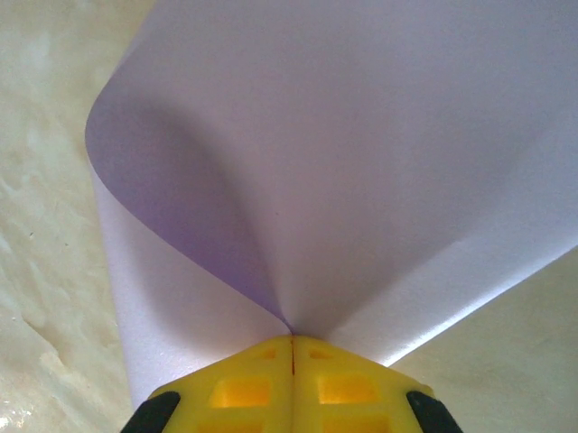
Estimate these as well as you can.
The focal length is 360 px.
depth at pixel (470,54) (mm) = 65
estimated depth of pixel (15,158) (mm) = 116
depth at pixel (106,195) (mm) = 105
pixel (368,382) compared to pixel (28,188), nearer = pixel (368,382)
